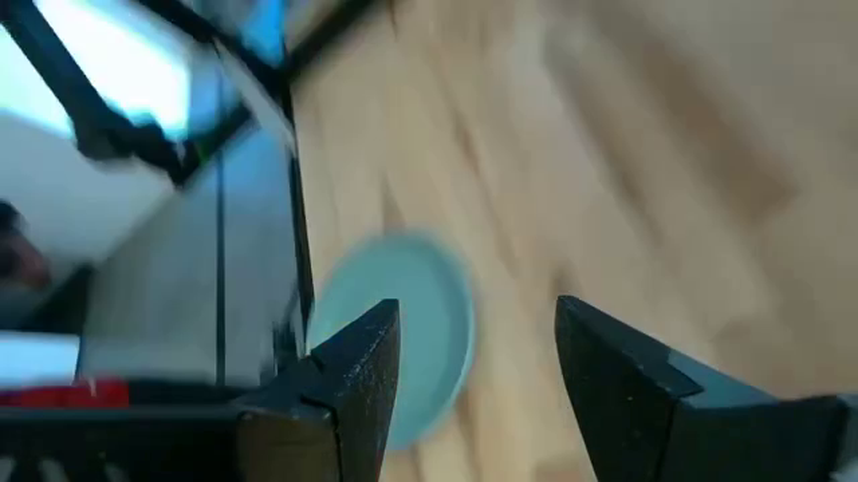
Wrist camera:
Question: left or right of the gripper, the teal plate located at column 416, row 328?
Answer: left

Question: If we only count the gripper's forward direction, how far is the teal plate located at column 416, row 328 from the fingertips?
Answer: 23.0 cm

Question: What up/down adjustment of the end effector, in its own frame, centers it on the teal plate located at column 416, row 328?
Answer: down by 14.7 cm

